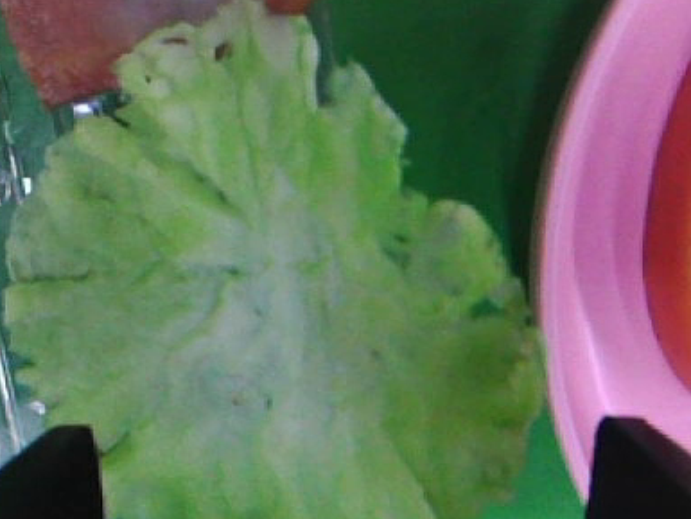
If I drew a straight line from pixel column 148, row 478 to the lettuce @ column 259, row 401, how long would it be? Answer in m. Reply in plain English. My estimate is 0.035 m.
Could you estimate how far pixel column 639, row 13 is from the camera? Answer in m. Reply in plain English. 0.169 m or so.
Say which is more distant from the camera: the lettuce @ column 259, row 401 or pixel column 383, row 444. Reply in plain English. The lettuce @ column 259, row 401 is further.
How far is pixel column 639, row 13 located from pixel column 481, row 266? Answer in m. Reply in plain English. Roughly 0.081 m.
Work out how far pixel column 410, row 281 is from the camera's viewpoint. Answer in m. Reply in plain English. It's about 0.125 m away.
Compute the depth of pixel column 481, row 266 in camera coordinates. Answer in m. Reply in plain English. Maybe 0.116 m.
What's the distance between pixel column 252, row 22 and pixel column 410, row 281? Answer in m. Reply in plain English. I get 0.049 m.
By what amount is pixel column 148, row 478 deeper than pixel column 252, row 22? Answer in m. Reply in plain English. My estimate is 0.044 m.
